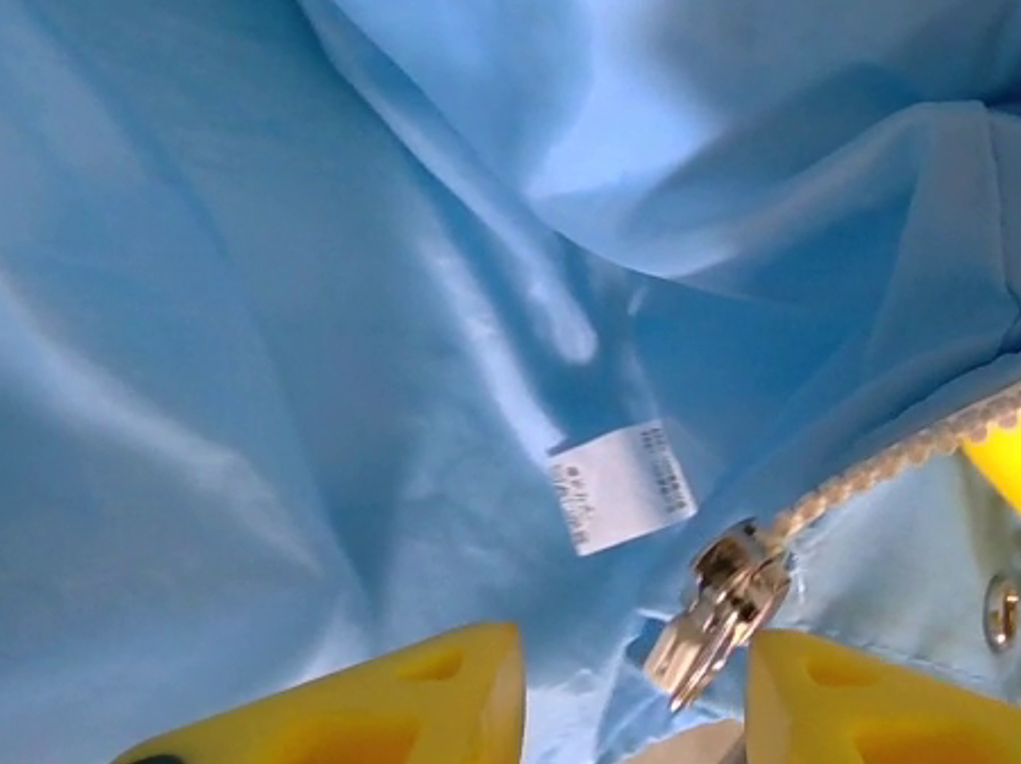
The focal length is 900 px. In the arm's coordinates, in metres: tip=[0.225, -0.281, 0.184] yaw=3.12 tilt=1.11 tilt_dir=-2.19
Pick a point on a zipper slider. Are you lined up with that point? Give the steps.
Zipper slider: pixel (713, 613)
Where the gripper would land if lowered vertically: (86, 676)
Gap right in the image ~ 0.013 m
Gap up in the image ~ 0.006 m
Image right, in the arm's axes = (cos(yaw), sin(yaw)) = (cos(3.12), sin(3.12)) = (-1.000, 0.022)
Image up, in the arm's axes = (-sin(yaw), cos(yaw)) = (-0.022, -1.000)
Move = gap right * image right + gap up * image up = 0.013 * (-1.000, 0.022) + 0.006 * (-0.022, -1.000) = (-0.013, -0.006) m
Goal = tip + move = (0.225, -0.281) + (-0.013, -0.006) = (0.212, -0.287) m
Distance to move = sqrt((-0.013)**2 + (-0.006)**2) = 0.014 m
Lined up (within 0.02 m)? 0.014 < 0.02, so yes
